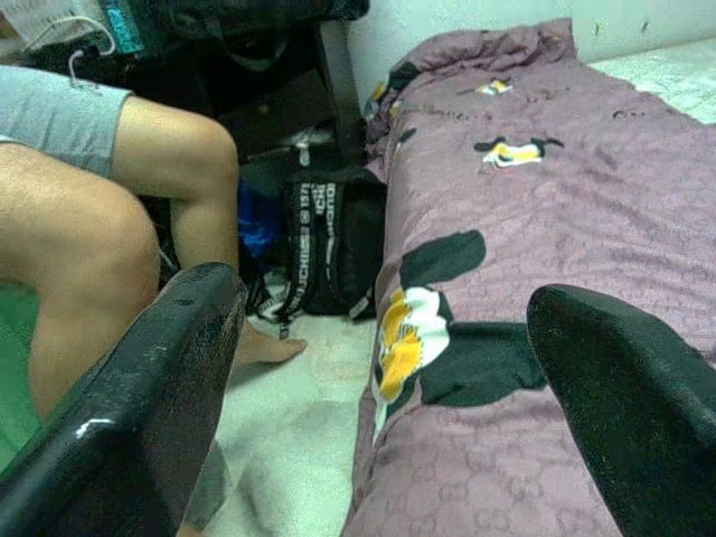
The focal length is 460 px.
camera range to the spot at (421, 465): 26.2 centimeters
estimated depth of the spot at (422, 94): 117.3 centimeters
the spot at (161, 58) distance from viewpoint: 101.9 centimeters
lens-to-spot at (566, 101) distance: 86.4 centimeters
